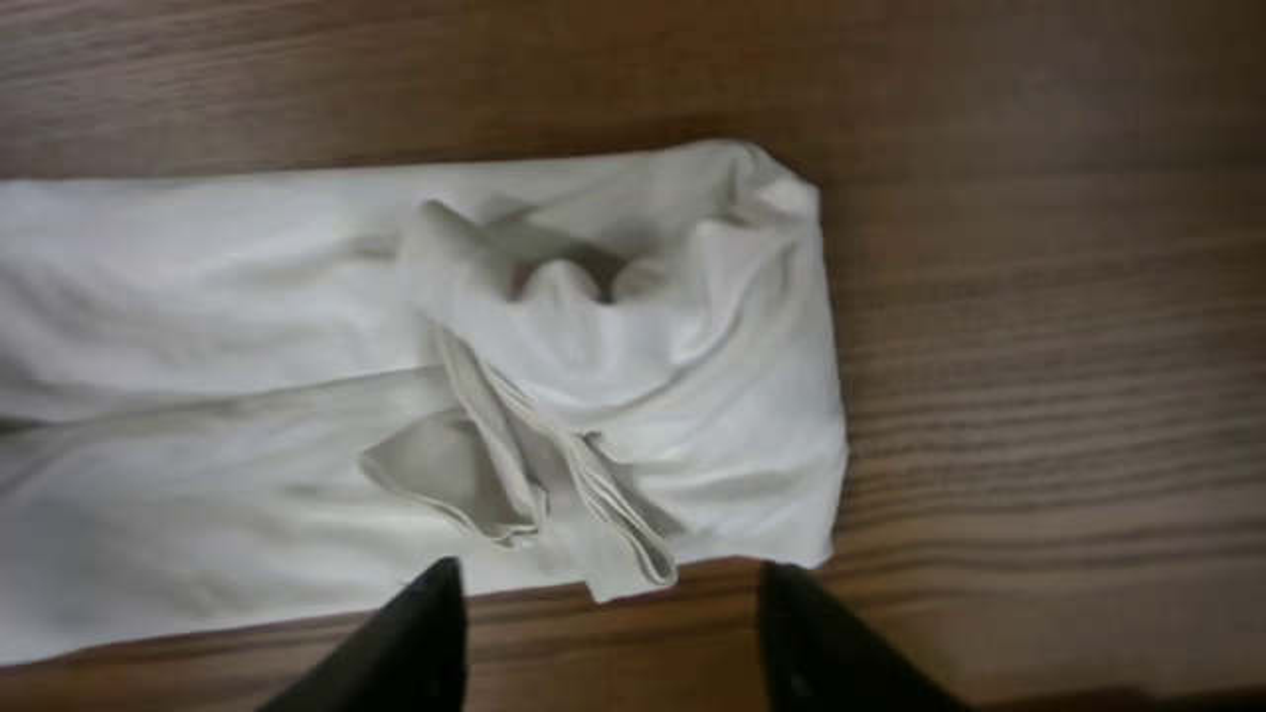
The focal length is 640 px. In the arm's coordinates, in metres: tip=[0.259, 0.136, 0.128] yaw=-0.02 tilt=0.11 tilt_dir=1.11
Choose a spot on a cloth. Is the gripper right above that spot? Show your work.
Cloth: at (362, 372)
Spot straight below the gripper: (613, 368)
Error right in the picture: about -0.091 m
Error up in the picture: about -0.018 m
Picture right, in the arm's axes = (cos(yaw), sin(yaw)) = (cos(-0.02), sin(-0.02)) = (1.000, -0.020)
Picture up, in the arm's axes = (-sin(yaw), cos(yaw)) = (0.020, 1.000)
Move = error right * picture right + error up * picture up = -0.091 * (1.000, -0.020) + (-0.018) * (0.020, 1.000) = (-0.091, -0.016) m
Target = tip + move = (0.259, 0.136) + (-0.091, -0.016) = (0.168, 0.120) m
Distance to move = sqrt((-0.091)^2 + (-0.016)^2) = 0.092 m
Lined up (within 0.02 m)? 0.092 >= 0.02, so no
